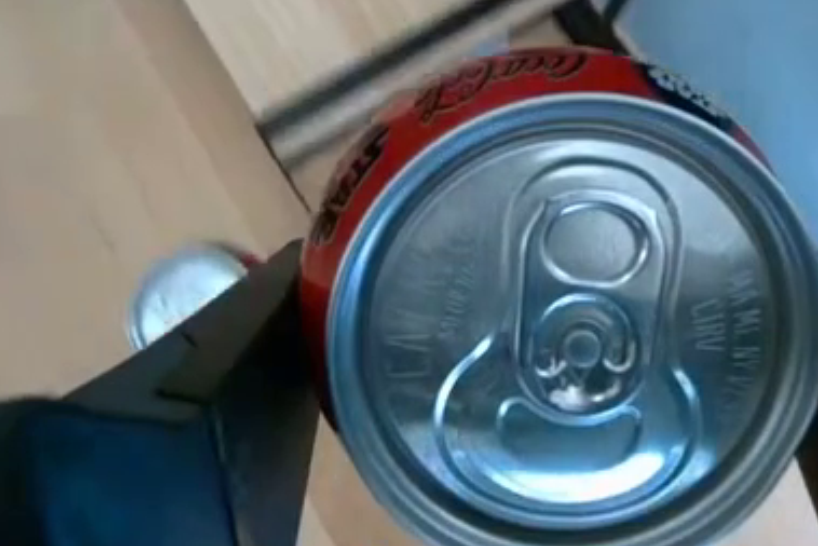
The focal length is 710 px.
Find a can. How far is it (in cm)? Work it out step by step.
Position in the image: (195, 275)
Edges: (126, 323), (231, 248)
Apparent span = sqrt((231 - 126)**2 + (323 - 248)**2) = 129 px
Real span ~ 5.1 cm
Distance = focal length * real span / apparent span = 710 * 5.1 / 129 = 28.1 cm
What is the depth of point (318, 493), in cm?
38.7
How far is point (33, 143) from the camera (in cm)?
42.5
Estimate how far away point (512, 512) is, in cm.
7.4
